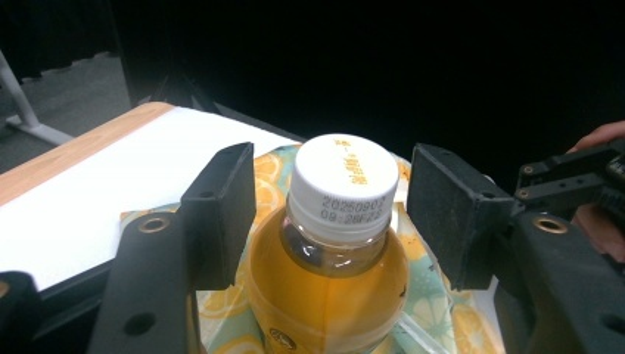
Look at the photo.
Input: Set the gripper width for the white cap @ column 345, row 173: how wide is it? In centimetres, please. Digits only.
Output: 2.8
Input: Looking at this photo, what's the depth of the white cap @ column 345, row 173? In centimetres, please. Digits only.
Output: 8.8
